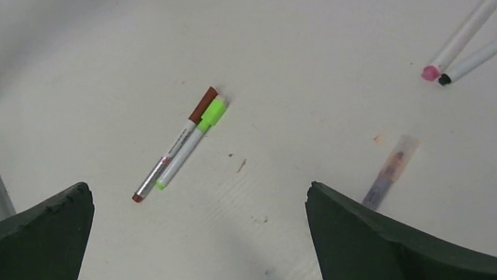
Q1. How far does the green cap seen at <215, 114> sit from the gripper fingertips?
A) 22 centimetres
B) 48 centimetres
C) 105 centimetres
D) 229 centimetres
A1. A) 22 centimetres

Q2. What's the approach-axis offset to the purple pen seen at <390, 171> from the fingertips?
A) 15 centimetres
B) 9 centimetres
C) 5 centimetres
A2. B) 9 centimetres

Q3. Left of the end effector or right of it, where's the purple pen seen at <390, 171>?
A) left
B) right
A3. B) right

